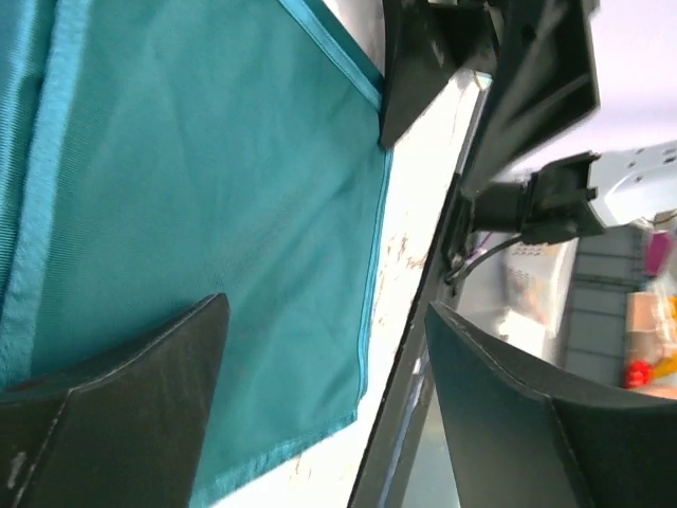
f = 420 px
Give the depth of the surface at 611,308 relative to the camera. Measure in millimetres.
Maybe 2235mm.
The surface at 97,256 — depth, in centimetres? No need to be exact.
About 13cm from the camera.
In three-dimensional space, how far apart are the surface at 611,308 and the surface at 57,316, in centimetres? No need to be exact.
About 264cm apart.
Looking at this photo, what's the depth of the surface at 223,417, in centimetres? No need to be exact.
It's 18cm away.
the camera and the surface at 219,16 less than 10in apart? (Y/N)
Y.
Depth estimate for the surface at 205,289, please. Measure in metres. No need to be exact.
The surface at 205,289 sits about 0.17m away.
